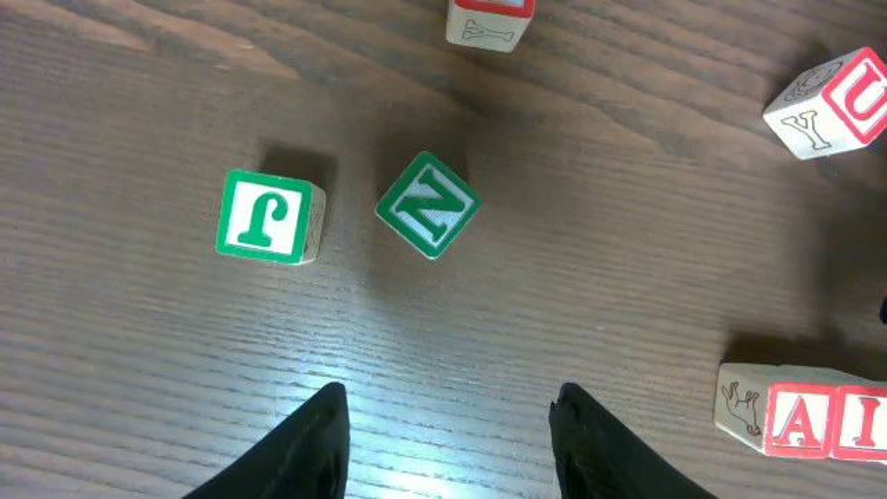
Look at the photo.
Would the cube at pixel column 826, row 112 mostly fit inside a crop of the image's left half?
A: no
B: yes
A
Reading the camera's view from left to right, is the gripper reached after the cube at pixel column 826, row 112?
A: no
B: yes
A
